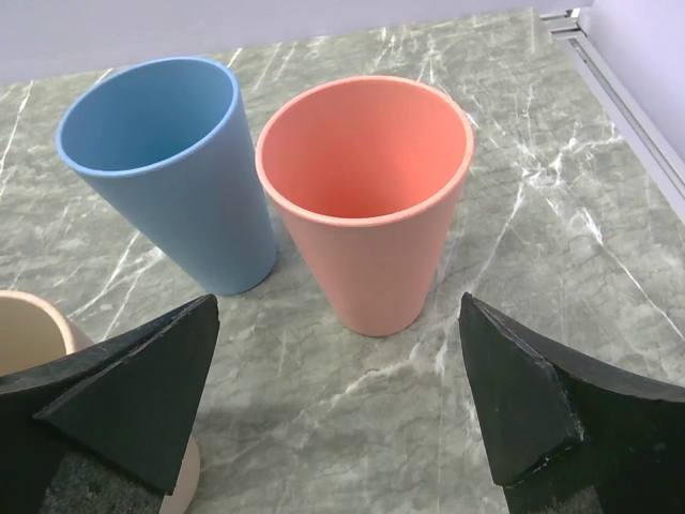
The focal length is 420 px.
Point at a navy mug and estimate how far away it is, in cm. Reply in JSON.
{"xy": [157, 138], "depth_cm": 24.3}
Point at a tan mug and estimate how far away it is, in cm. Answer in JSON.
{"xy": [36, 334], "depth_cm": 16.1}
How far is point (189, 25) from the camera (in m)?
0.45
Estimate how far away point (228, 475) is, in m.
0.22
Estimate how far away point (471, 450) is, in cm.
21.6
